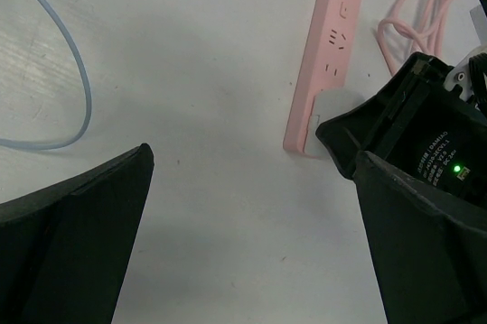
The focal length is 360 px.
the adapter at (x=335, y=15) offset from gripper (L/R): Right 7.6 centimetres.
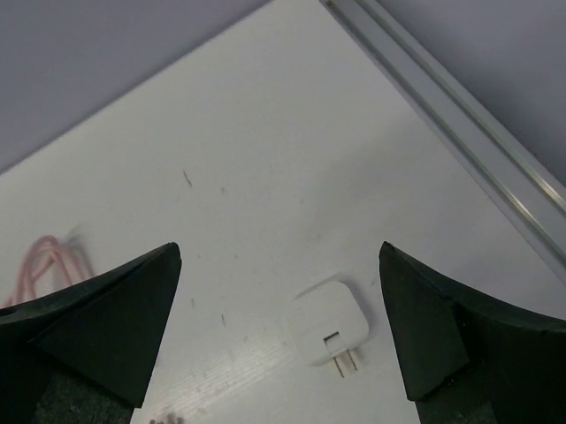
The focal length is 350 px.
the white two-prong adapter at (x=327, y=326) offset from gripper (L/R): Right 3.9 centimetres.
